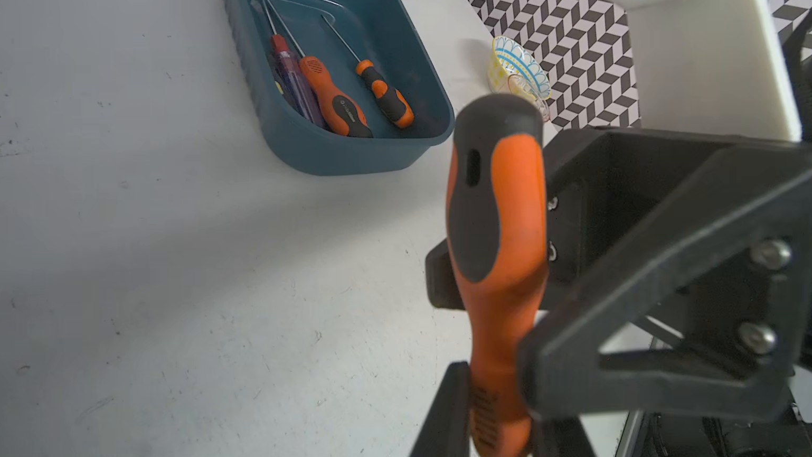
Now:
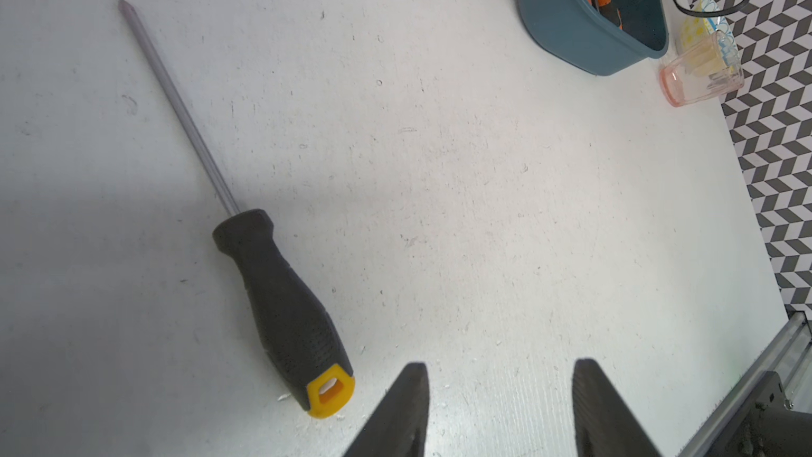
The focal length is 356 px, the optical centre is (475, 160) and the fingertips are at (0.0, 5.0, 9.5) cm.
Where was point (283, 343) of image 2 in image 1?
out of view
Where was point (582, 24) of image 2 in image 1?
[348, 149]
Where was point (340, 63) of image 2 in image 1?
out of view
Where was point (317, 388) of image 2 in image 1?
out of view
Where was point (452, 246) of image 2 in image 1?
out of view
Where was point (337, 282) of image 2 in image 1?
out of view
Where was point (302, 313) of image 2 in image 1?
out of view
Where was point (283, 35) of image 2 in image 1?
out of view
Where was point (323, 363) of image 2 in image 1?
out of view
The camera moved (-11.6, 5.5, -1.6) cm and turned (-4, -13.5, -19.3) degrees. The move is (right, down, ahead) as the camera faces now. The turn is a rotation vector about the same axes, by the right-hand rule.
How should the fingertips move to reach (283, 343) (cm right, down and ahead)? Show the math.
In image 1: out of view, so can't triangulate
Depth ≈ 14.2 cm
Right of the camera ≈ -7.7 cm
Down from the camera ≈ 6.9 cm
Offset = (right, down, depth) - fingertips = (-7.7, 6.9, 14.2) - (0.0, 5.0, 9.5) = (-7.7, 1.9, 4.7) cm
Between the fingers? no
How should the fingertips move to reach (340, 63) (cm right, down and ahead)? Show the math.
In image 1: out of view, so can't triangulate
Depth ≈ 21.3 cm
Right of the camera ≈ -8.1 cm
Down from the camera ≈ -5.4 cm
Offset = (right, down, depth) - fingertips = (-8.1, -5.4, 21.3) - (0.0, 5.0, 9.5) = (-8.1, -10.4, 11.8) cm
Between the fingers? no
